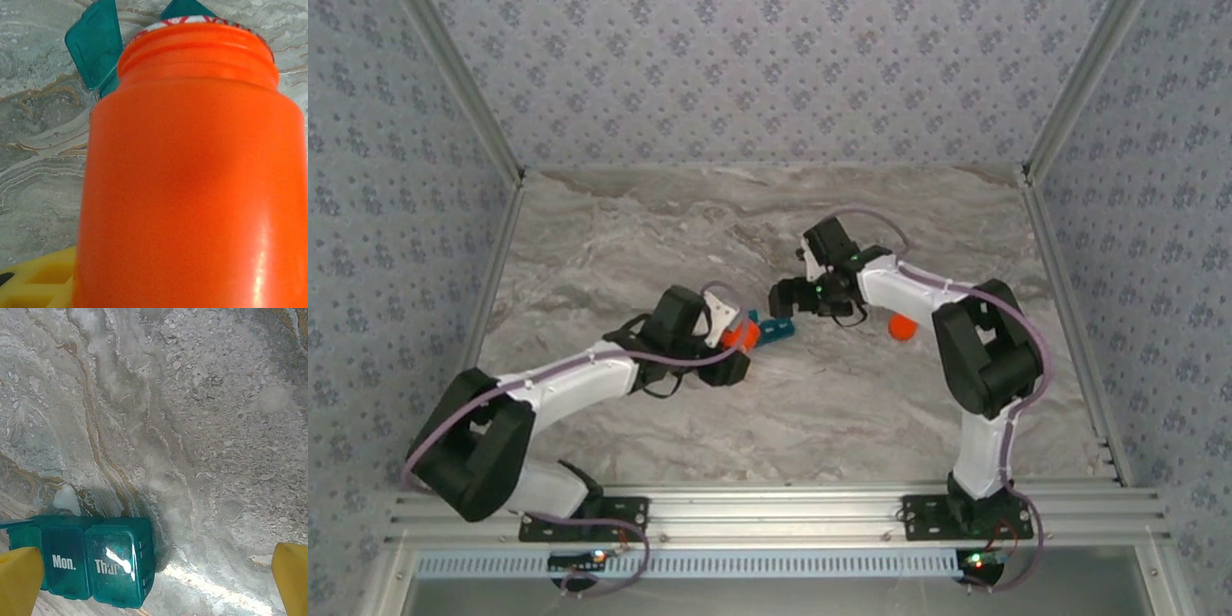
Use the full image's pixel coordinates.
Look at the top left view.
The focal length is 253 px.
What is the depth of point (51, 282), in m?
0.07
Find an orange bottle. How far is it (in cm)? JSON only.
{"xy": [197, 173], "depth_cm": 5.2}
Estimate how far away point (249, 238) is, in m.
0.05
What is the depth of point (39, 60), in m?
0.14
